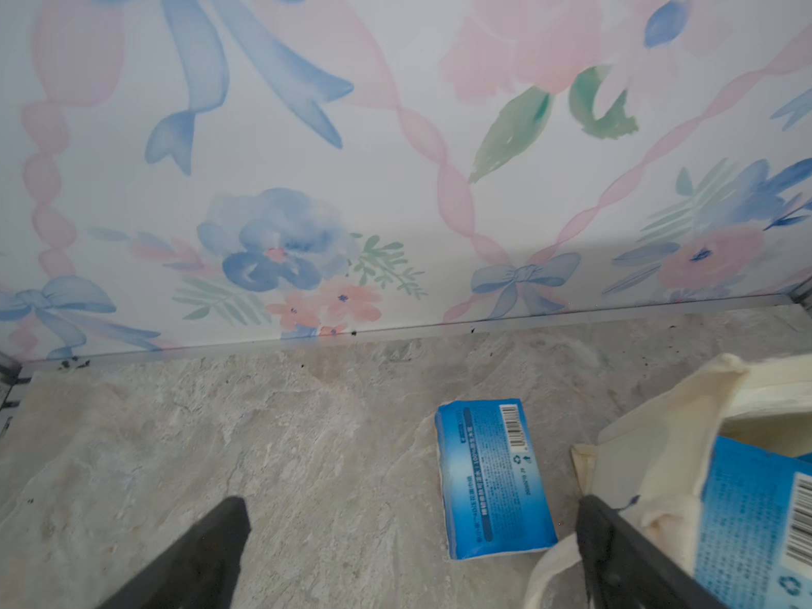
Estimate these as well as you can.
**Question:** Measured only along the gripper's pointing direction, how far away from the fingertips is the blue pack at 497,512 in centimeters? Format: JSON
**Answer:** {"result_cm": 14.1}

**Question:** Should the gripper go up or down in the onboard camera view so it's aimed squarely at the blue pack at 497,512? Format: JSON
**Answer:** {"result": "down"}

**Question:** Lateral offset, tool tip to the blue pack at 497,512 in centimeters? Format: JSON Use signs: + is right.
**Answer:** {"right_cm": 7.7}

